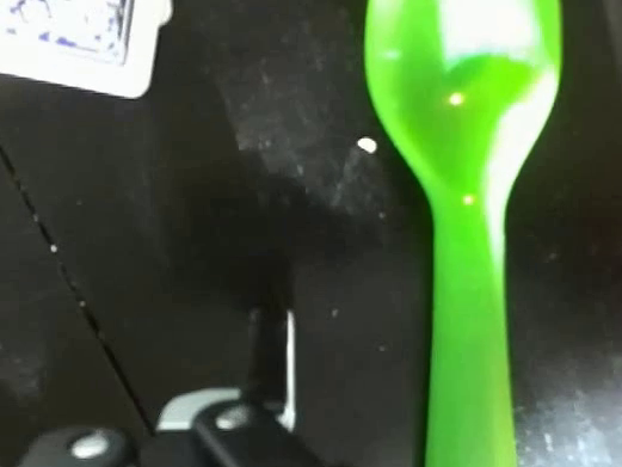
how far the green spoon at <466, 317> from point <383, 387>
=> 26mm or so.
Say how far point <49, 387> is from point <100, 23>.
=> Roughly 74mm.
Looking at this photo, what's the depth of the green spoon at <466, 317>?
=> It's roughly 161mm from the lens.
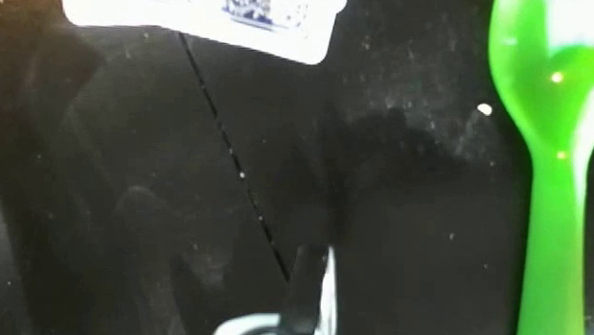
how far point <285, 246> from the green spoon at <561, 161>
=> 74mm or so.
Say how far point <68, 298> is from point <401, 104>.
=> Roughly 105mm.
Looking at this photo, what's the depth of point <285, 246>?
=> It's roughly 186mm from the lens.
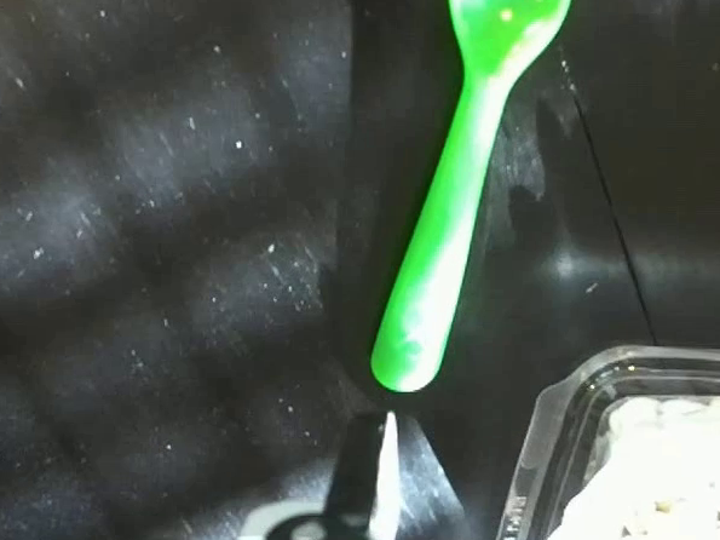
how far the green spoon at <453, 199> from point <549, 47>
=> 51mm or so.
Say how far point <108, 196> is from point <270, 477>.
=> Roughly 108mm.
Looking at this photo, what's the depth of the green spoon at <453, 199>?
=> It's roughly 262mm from the lens.
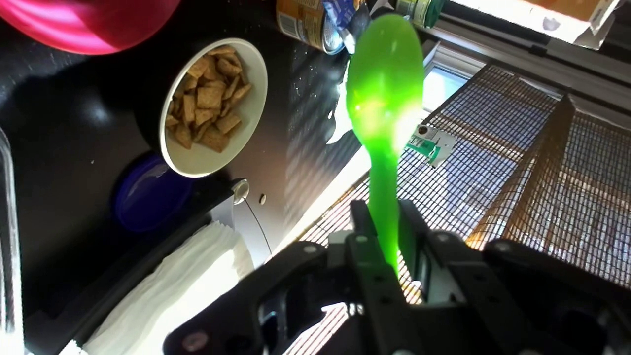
how far point <560, 94> from the spoon at <384, 88>
=> 2126mm or so.
Say how far point <475, 84> is from point <132, 307>.
=> Roughly 2045mm.
Looking at this photo, what's the depth of the spoon at <384, 88>?
=> It's roughly 147mm from the lens.
